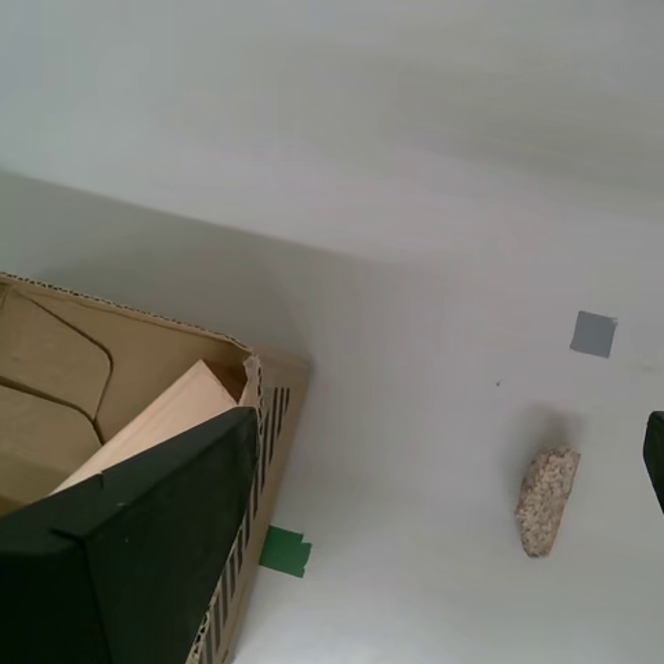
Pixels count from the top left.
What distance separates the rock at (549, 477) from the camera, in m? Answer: 0.301
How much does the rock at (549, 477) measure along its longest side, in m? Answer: 0.065
